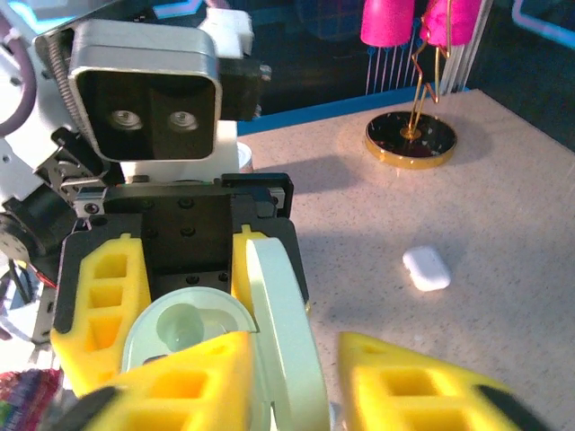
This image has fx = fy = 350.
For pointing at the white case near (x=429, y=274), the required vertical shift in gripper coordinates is down.
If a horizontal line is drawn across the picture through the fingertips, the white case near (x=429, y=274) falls above it.
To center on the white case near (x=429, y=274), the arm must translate right.
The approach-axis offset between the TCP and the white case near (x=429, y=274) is 27.2 cm.
